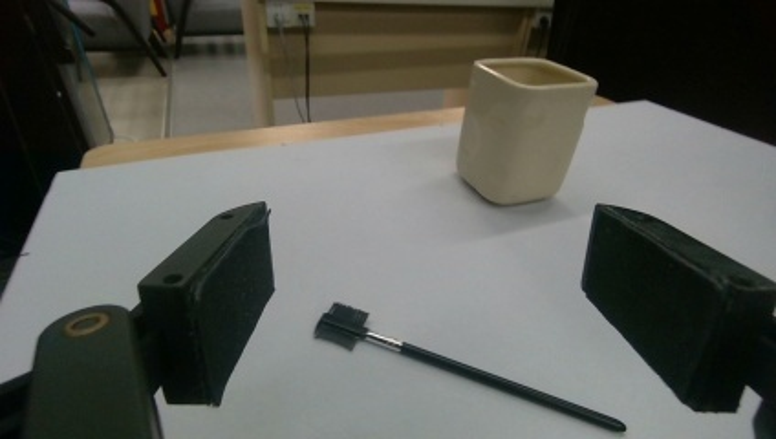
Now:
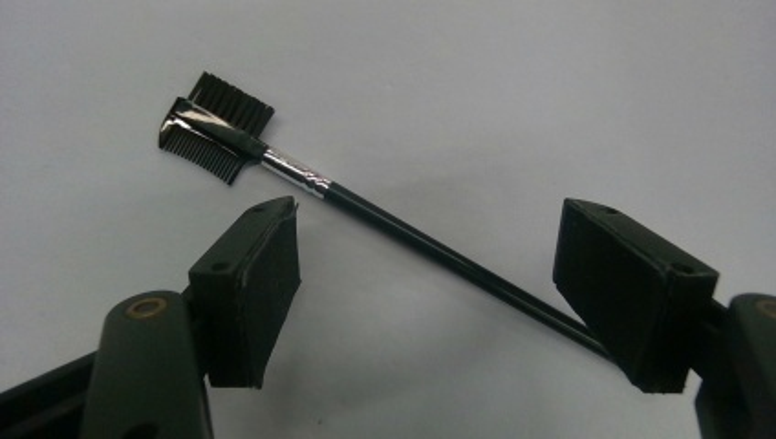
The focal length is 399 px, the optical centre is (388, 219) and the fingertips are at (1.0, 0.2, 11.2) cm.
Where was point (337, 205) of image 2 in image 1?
[408, 354]
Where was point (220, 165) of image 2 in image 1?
[345, 342]
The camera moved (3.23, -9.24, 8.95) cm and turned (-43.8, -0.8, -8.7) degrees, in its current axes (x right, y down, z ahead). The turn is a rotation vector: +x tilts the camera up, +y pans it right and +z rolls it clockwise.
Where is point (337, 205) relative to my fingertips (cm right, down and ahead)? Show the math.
Same point in image 1: (408, 354)
Lens distortion: small
Corrected for the turn = (408, 354) rotated by (43.8, 0.8, 8.7) degrees = (418, 36)
Parallax in y = 36 − 205 = -169 px
Pixels from centre = 36 − 219 = -183 px
Depth = (focal length × move down − pixels from centre × move ahead) / parallax = (399 × (-9.24) − (-183) × 8.95) / (-169) = (-3686.76 − (-1637.85)) / (-169) = -2048.91 / (-169) = 12.1 cm
Right of the camera = (x − centre x) × depth / focal length = (337 − 388) × 12.1 / 399 = -1.5 cm
Down from the camera = (y − centre y) × depth / focal length = (205 − 219) × 12.1 / 399 = -0.4 cm
Offset = (right, down, depth) − fingertips = (-1.5, -0.4, 12.1) − (1.0, 0.2, 11.2) = (-2.5, -0.6, 0.9) cm
Between the fingers? maybe
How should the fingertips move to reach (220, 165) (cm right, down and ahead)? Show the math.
Same point in image 1: (345, 342)
Lens distortion: small
Corrected for the turn = (345, 342) rotated by (43.8, 0.8, 8.7) degrees = (354, 11)
Parallax in y = 11 − 165 = -154 px
Pixels from centre = 11 − 219 = -208 px
Depth = (focal length × move down − pixels from centre × move ahead) / parallax = (399 × (-9.24) − (-208) × 8.95) / (-154) = (-3686.76 − (-1861.6)) / (-154) = -1825.16 / (-154) = 11.9 cm
Right of the camera = (x − centre x) × depth / focal length = (220 − 388) × 11.9 / 399 = -5.0 cm
Down from the camera = (y − centre y) × depth / focal length = (165 − 219) × 11.9 / 399 = -1.6 cm
Offset = (right, down, depth) − fingertips = (-5.0, -1.6, 11.9) − (1.0, 0.2, 11.2) = (-6.0, -1.8, 0.7) cm
Between the fingers? no
